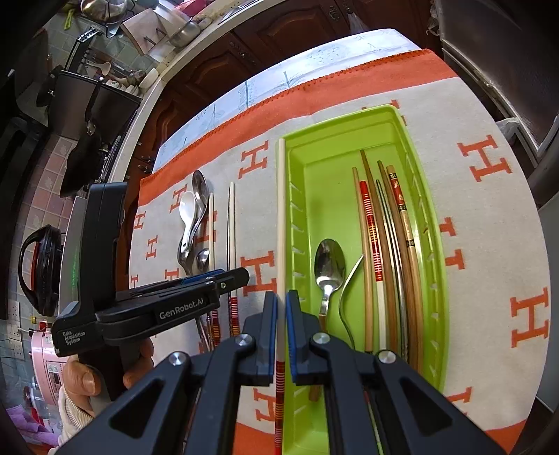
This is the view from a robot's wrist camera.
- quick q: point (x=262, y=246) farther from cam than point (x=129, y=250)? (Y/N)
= N
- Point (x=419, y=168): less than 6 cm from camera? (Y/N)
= N
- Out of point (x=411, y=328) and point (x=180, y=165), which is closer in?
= point (x=411, y=328)
